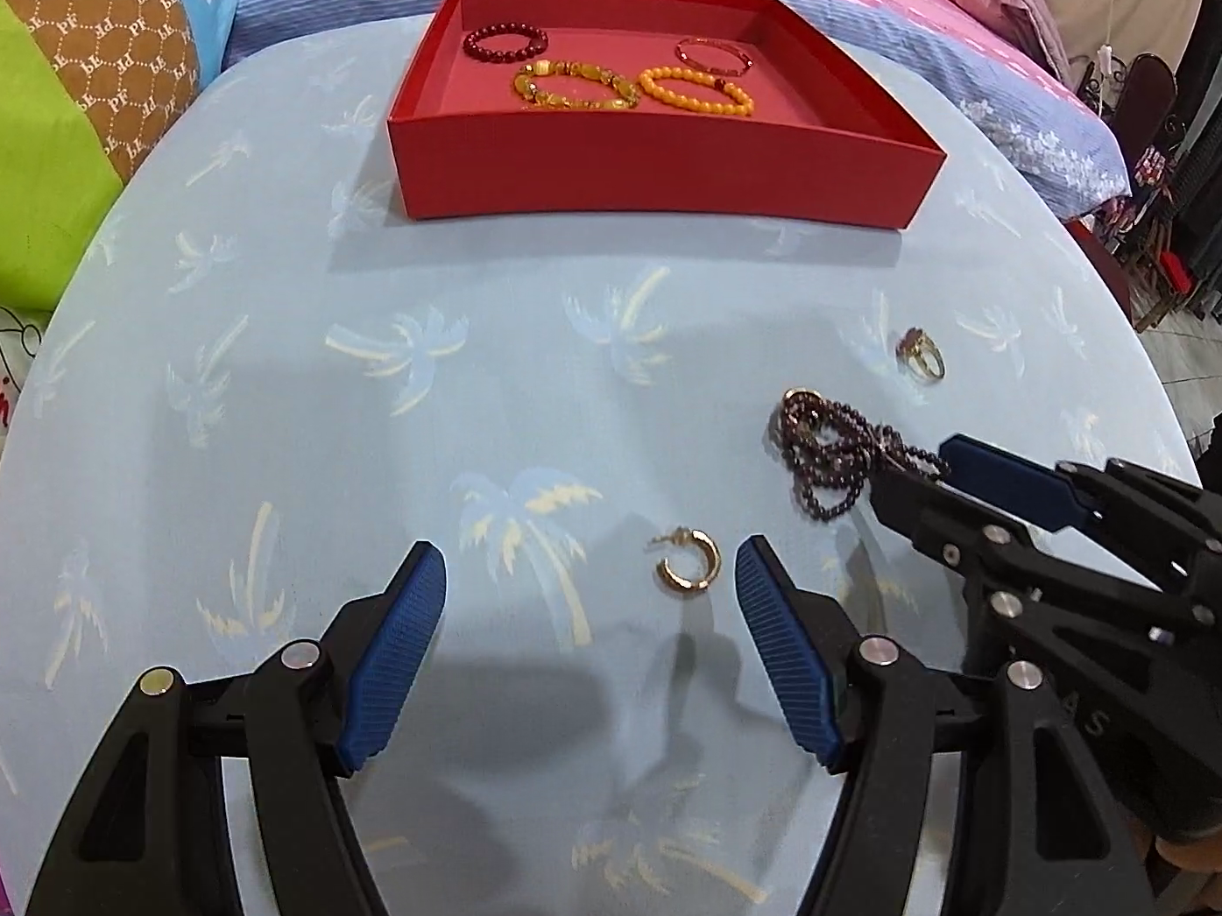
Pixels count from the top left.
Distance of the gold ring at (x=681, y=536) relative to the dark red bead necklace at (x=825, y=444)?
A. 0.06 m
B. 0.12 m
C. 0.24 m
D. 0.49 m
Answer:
A.
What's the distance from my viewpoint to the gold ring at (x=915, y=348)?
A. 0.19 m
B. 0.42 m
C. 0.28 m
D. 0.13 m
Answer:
A.
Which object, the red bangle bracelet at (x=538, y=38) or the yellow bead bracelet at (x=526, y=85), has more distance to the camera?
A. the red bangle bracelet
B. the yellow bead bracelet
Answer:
A.
